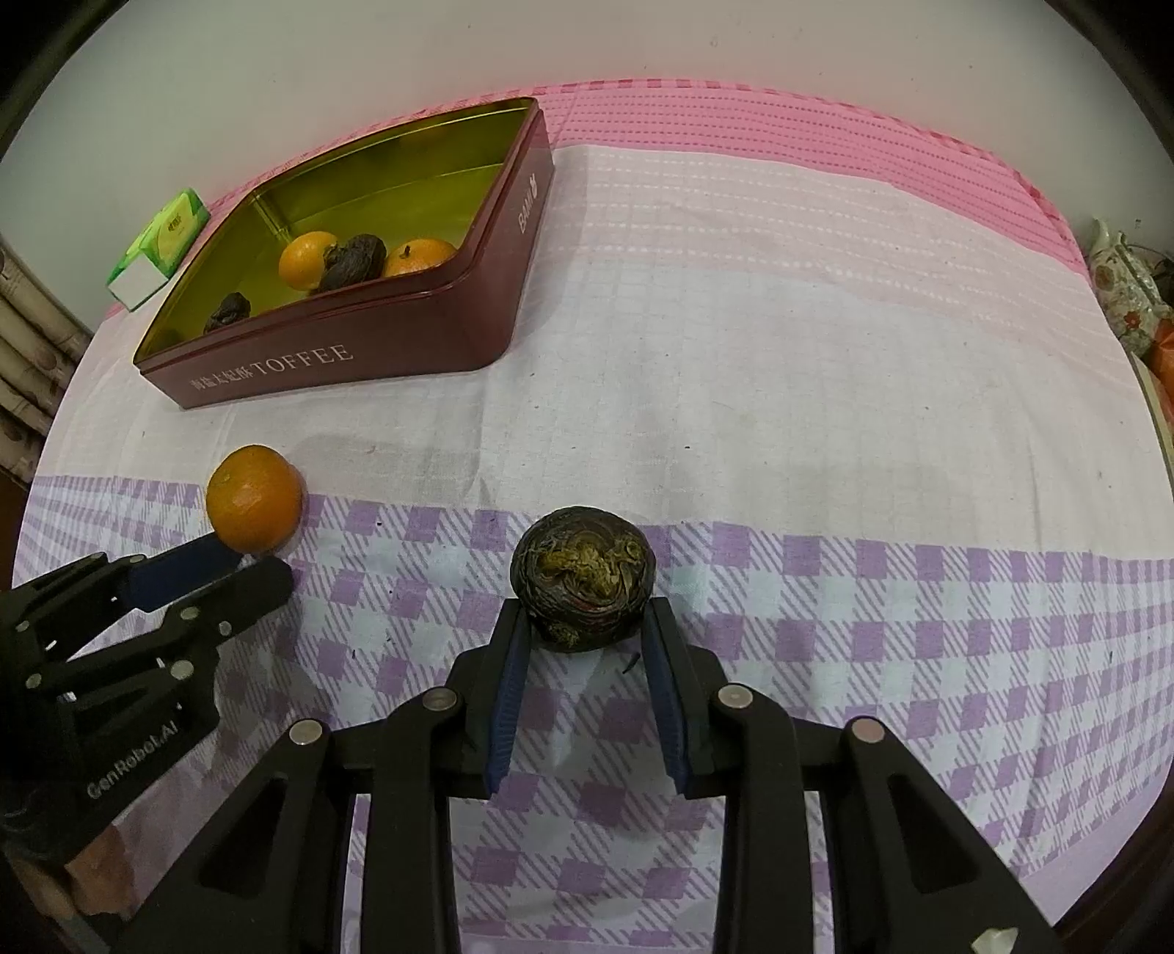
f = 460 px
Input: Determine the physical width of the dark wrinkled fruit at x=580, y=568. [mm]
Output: 36 millimetres
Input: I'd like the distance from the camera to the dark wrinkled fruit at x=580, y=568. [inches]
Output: 4.4 inches
